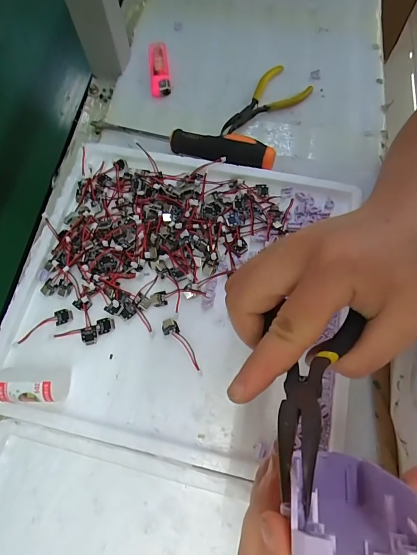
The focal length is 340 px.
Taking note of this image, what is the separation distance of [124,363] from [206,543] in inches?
5.25

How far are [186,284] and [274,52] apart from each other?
1.065 ft

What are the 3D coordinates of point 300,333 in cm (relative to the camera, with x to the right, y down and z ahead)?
(4.2, 2.5, 15.5)

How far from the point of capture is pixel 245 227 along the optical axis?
30.6 cm

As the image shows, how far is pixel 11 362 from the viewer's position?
0.267m

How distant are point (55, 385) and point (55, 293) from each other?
7.6 cm

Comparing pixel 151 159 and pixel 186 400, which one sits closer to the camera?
pixel 186 400

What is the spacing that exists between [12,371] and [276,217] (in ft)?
0.816

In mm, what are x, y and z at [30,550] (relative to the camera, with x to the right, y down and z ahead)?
(-118, 181, 226)

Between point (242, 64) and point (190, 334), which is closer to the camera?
point (190, 334)

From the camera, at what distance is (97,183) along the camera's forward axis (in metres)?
0.325

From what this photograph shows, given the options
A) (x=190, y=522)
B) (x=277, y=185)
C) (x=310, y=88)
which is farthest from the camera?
(x=310, y=88)

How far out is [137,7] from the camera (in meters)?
0.445

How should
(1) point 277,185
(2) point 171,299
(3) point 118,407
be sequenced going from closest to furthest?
(3) point 118,407 → (2) point 171,299 → (1) point 277,185

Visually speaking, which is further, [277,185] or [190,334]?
[277,185]

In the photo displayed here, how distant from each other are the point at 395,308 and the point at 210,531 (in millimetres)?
191

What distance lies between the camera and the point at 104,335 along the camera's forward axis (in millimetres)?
275

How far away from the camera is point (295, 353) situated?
0.157 metres

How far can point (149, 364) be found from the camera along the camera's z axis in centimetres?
26.9

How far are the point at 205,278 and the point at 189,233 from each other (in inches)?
1.61

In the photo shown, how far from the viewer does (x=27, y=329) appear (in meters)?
0.279

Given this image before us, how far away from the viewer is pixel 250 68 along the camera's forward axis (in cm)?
45.9

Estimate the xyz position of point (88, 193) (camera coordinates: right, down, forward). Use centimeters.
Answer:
(-11.3, -7.9, 32.1)
